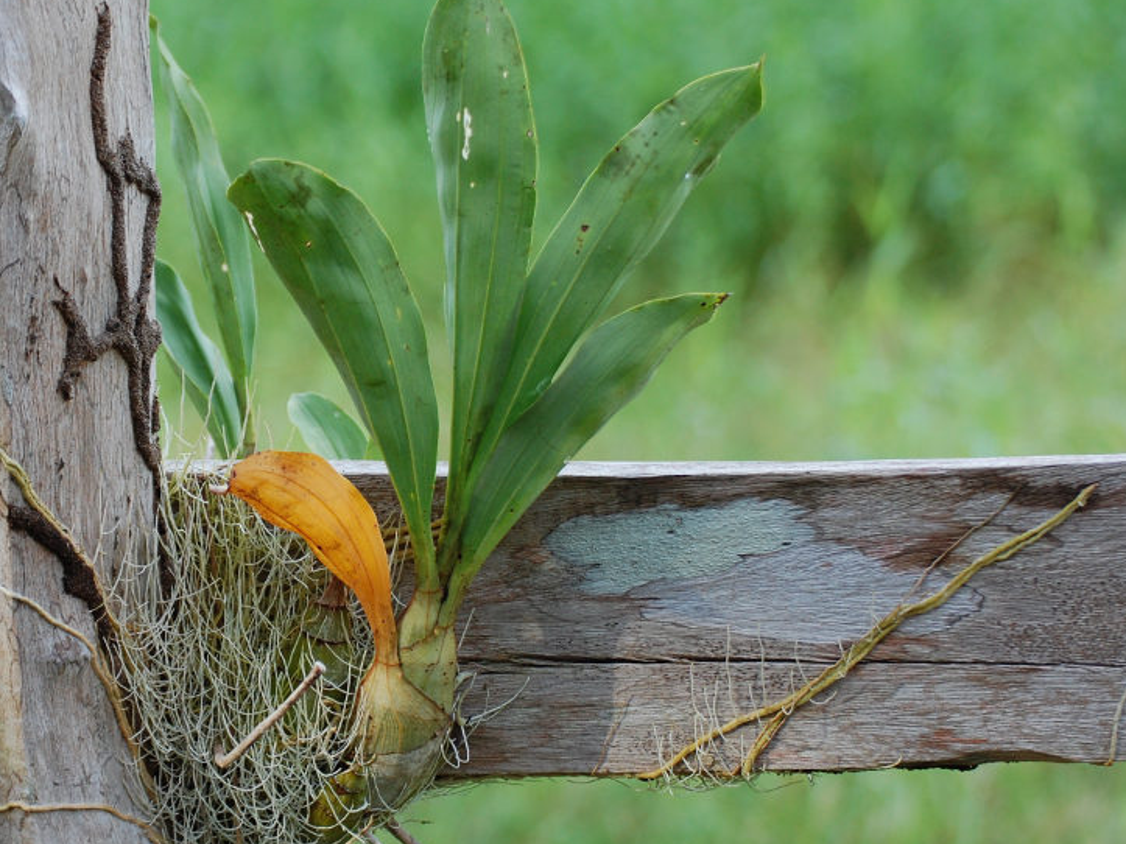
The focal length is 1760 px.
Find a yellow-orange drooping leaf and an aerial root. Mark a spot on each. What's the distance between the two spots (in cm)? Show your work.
Yellow-orange drooping leaf: pixel (324, 527), depth: about 81.6 cm
Aerial root: pixel (862, 651), depth: about 88.9 cm
Gap in the image plane: about 27.7 cm
Depth gap = 88.9 - 81.6 = 7.3 cm
Distance = sqrt(gap in the image plane^2 + depth gap^2) = sqrt(27.7^2 + 7.3^2) = 28.6 cm
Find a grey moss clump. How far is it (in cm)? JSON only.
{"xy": [234, 690], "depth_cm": 89.5}
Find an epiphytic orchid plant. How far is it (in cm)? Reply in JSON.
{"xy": [496, 337], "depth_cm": 83.7}
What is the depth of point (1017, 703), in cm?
89.0
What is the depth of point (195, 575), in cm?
90.3
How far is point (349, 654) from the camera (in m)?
0.909
